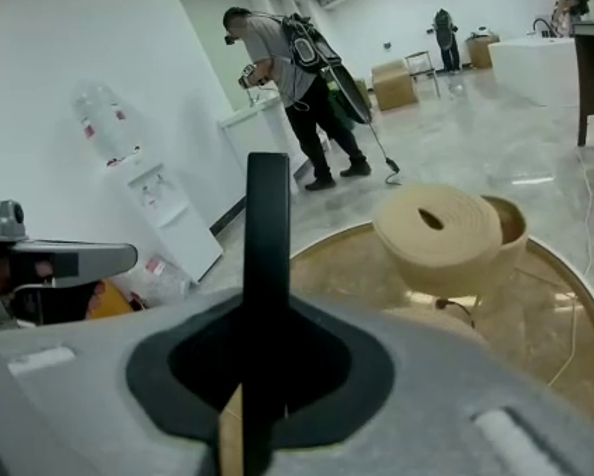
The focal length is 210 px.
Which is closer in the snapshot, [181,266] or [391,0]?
[181,266]

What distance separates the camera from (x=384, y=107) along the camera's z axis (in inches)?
114.04

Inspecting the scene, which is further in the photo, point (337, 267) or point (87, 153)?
point (87, 153)

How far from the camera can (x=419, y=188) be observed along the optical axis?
0.381 meters

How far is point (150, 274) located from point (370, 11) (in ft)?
21.063

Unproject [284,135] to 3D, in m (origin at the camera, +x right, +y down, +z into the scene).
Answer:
(-0.089, -0.839, 1.616)

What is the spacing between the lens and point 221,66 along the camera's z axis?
159.3cm

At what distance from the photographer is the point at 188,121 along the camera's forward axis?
54.00 inches

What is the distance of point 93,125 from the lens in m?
0.720

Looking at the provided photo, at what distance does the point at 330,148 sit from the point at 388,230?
231.3 centimetres

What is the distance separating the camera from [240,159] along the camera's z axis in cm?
181.1

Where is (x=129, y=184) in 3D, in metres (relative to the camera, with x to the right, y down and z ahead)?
(-0.886, -0.243, 0.902)

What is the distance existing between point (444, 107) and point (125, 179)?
10.903 ft

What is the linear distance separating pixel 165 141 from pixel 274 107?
35.66 inches

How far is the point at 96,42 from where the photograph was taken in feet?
2.063

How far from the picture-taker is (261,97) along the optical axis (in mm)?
1892

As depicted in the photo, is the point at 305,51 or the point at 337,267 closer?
the point at 337,267

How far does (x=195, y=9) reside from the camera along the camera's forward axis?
3.969 ft

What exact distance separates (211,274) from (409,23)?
20.327ft

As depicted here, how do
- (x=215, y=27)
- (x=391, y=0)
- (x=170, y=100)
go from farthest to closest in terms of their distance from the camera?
1. (x=391, y=0)
2. (x=215, y=27)
3. (x=170, y=100)

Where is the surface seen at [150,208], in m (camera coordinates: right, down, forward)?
(-0.819, -0.132, 1.029)

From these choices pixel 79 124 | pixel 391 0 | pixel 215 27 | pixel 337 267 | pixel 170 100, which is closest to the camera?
pixel 337 267

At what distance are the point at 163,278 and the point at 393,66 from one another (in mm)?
4131
